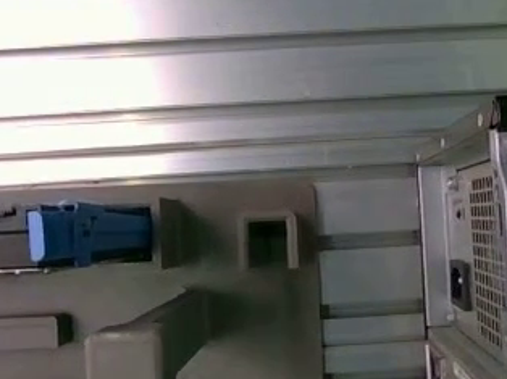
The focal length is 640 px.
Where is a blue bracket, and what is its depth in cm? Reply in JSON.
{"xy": [68, 234], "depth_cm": 21.8}
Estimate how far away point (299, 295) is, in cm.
36.6
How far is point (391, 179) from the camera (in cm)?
37.4
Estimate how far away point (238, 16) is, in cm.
37.5
